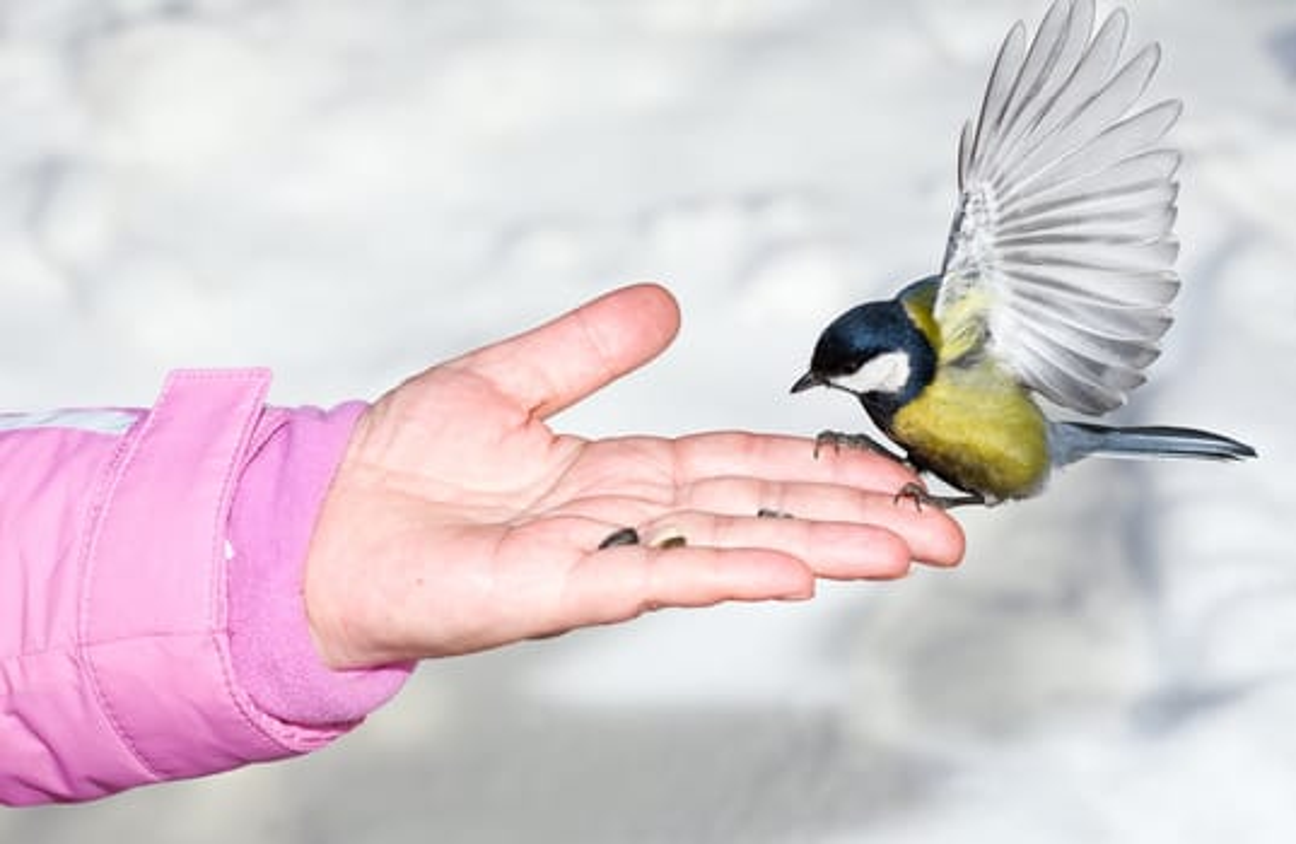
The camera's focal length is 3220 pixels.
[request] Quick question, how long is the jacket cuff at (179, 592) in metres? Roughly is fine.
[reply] Approx. 0.11 m
